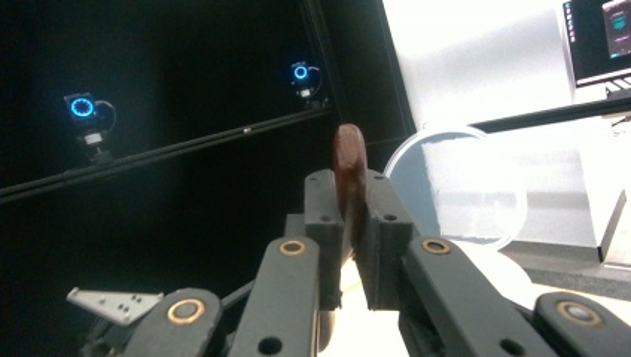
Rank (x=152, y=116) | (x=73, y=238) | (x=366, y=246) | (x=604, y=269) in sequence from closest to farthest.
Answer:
(x=366, y=246)
(x=73, y=238)
(x=152, y=116)
(x=604, y=269)

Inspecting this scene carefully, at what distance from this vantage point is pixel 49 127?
972 mm

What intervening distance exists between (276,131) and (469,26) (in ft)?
3.443

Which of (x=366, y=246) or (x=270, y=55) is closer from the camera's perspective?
(x=366, y=246)

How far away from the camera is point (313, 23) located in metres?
1.551

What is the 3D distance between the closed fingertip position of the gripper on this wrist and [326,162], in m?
1.478

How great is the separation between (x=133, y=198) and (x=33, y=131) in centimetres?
33.2

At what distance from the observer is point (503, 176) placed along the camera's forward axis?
28.7 cm

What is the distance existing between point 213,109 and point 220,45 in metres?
0.270

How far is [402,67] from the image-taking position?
1.827 meters

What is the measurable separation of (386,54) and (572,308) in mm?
1757

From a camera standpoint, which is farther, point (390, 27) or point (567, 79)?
point (390, 27)

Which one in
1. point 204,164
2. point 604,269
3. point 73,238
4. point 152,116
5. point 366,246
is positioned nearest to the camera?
point 366,246

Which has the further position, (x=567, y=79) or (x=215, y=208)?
(x=567, y=79)

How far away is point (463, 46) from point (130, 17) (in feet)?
4.759

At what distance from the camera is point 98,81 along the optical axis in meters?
1.048

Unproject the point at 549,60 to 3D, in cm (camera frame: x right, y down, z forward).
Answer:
(102.6, -51.5, 140.2)

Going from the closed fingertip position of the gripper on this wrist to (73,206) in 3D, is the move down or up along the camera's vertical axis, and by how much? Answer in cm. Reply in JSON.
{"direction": "down", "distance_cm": 8.1}

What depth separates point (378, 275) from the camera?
0.080 metres

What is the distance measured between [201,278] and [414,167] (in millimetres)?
1074

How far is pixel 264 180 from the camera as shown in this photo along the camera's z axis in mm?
1388

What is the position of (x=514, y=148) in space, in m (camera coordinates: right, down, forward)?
(0.988, -0.149, 1.595)

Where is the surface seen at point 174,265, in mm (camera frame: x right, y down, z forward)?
(-504, 315, 1160)

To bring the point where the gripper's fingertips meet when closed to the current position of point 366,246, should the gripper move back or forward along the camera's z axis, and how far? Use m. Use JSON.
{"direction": "back", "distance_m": 0.028}

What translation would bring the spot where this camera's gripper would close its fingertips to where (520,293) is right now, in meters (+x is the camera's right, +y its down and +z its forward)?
(0.150, 0.083, 0.137)

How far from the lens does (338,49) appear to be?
1646 millimetres

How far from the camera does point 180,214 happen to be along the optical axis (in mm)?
1180
